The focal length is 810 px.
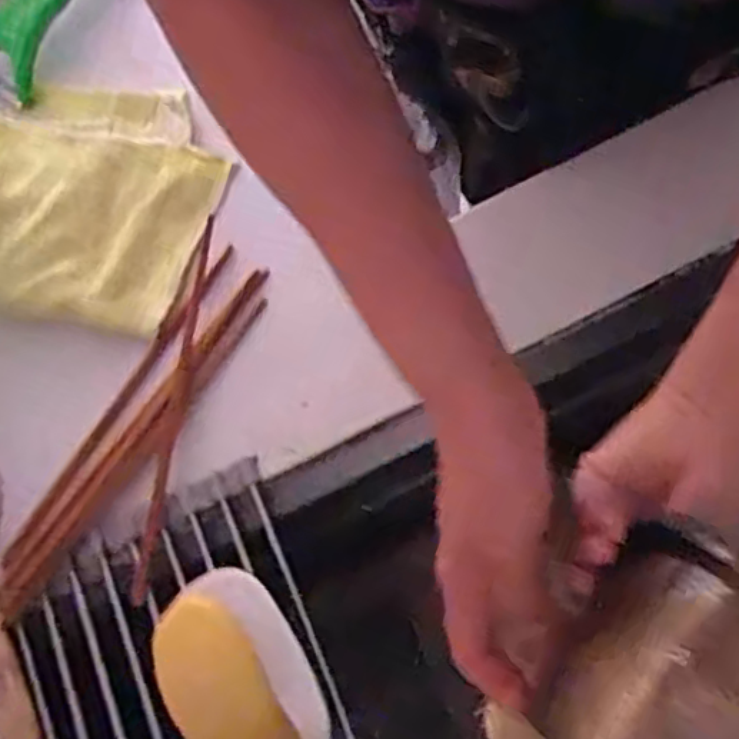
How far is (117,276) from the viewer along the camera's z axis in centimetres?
55.0

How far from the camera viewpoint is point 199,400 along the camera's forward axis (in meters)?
0.521

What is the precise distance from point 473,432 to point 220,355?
8.63 inches

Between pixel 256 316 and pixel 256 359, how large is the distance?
0.029m

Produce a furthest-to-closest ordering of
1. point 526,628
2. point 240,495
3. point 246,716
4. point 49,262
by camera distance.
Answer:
point 49,262 → point 240,495 → point 246,716 → point 526,628

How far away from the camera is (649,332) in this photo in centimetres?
50.6

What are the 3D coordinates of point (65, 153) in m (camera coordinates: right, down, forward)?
(-0.203, -0.151, 0.578)

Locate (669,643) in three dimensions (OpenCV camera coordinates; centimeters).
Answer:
(11.8, 10.5, 30.9)

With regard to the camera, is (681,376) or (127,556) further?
(127,556)

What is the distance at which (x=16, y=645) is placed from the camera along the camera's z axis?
0.506 meters

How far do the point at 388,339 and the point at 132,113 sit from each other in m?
0.319

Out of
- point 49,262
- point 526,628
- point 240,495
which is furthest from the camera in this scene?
point 49,262

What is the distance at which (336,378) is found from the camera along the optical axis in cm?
50.9

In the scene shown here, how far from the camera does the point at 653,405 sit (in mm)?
384

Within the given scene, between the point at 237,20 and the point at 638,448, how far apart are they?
0.262 meters

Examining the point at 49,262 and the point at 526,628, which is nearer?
the point at 526,628

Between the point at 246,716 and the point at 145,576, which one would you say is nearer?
the point at 246,716

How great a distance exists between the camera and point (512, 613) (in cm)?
36.6

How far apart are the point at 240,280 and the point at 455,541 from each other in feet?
0.799

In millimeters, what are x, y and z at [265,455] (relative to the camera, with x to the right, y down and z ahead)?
(-58, 49, 505)

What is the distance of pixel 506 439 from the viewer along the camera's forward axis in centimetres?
36.1

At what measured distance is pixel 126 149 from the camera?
22.50 inches

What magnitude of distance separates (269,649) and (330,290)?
21.2cm
